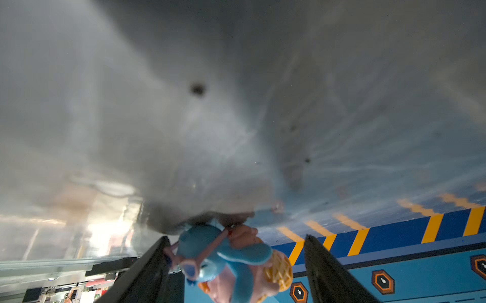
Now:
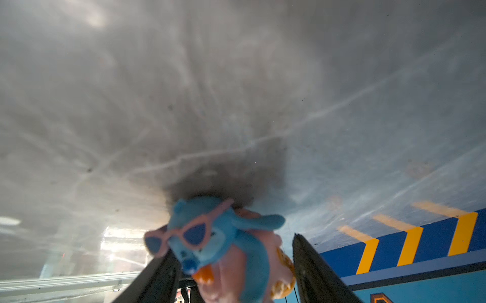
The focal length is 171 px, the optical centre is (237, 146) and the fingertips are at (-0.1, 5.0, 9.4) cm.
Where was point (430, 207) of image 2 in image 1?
[347, 221]
